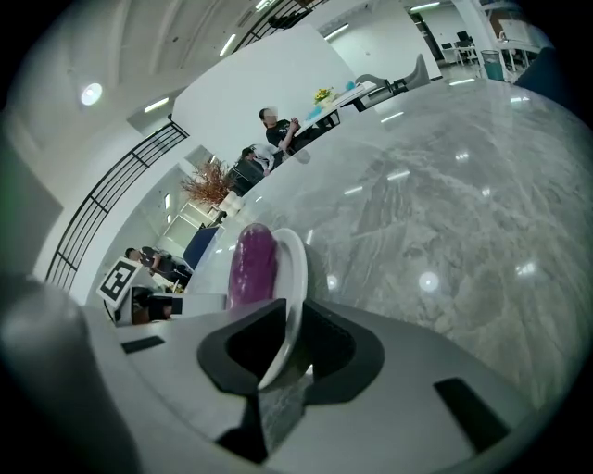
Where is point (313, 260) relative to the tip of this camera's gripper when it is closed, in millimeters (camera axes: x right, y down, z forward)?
(27, -24, 37)

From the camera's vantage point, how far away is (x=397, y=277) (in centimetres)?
8.1

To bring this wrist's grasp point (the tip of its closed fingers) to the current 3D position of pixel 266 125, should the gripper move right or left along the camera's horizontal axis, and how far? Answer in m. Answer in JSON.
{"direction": "left", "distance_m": 0.366}

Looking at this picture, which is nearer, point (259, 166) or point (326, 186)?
point (326, 186)

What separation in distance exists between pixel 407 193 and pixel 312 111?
4.702ft

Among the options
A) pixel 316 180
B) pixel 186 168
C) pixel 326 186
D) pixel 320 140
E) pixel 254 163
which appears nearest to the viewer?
pixel 326 186

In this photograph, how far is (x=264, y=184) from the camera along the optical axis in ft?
1.796

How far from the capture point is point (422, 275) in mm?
70

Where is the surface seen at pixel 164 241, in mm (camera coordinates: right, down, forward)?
(-5156, 338, 4382)

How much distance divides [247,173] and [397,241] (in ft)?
11.741

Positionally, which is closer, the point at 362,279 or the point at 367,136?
the point at 362,279

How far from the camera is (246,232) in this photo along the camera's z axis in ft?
0.483

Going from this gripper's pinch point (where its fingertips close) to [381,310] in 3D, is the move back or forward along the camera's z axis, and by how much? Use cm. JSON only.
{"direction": "back", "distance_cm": 3.0}

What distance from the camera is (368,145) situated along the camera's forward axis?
198 millimetres

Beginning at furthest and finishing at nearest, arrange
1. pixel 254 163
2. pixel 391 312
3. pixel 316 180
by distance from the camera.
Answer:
1. pixel 254 163
2. pixel 316 180
3. pixel 391 312

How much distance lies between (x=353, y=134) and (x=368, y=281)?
1.045 ft

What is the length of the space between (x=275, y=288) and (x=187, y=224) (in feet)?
23.392

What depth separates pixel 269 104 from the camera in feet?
7.171

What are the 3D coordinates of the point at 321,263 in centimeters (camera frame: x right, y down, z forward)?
(2.7, 3.0, 13.4)

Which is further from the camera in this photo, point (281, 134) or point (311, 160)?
point (281, 134)

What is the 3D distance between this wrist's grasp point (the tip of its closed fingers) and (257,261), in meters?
0.051

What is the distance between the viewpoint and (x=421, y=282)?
0.068 meters

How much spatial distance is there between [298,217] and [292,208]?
0.038 m

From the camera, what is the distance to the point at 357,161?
194 mm

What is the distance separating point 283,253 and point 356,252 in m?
0.072

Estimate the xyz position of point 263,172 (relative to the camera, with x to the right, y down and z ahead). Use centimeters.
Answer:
(-67.7, -133.1, 292.2)

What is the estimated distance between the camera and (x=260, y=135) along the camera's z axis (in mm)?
2843
